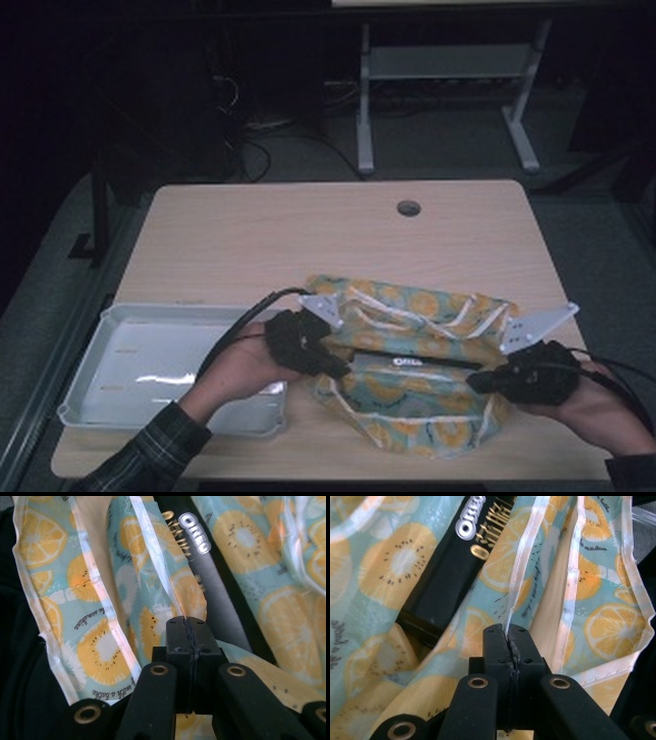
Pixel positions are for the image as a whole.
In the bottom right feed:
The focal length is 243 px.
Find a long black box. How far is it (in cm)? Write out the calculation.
Pixel: (455, 563)
Edges: (435, 553), (475, 575)
Size in the image = √((475 − 435)² + (575 − 553)²) = 46 px
Real size ≈ 2.9 cm
Depth = focal length × real size / size in the image = 243 × 2.9 / 46 = 15.3 cm
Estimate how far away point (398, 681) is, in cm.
12.9
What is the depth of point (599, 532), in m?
0.19
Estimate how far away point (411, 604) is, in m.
0.13
